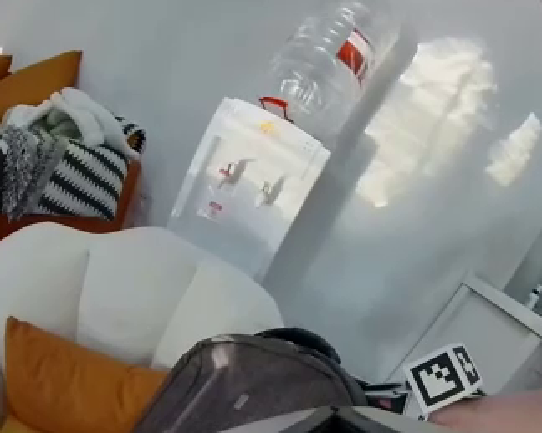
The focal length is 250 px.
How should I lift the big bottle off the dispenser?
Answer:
Keep it steady and use both hands.
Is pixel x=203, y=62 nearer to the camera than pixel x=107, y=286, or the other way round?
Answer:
Pixel x=107, y=286
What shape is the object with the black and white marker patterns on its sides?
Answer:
A cube.
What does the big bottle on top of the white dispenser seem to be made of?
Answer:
It seems to be made of clear plastic.
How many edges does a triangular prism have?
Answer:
A triangular prism has nine edges.
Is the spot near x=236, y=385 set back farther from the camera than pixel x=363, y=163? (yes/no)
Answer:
No
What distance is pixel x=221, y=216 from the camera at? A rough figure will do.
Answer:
27 inches
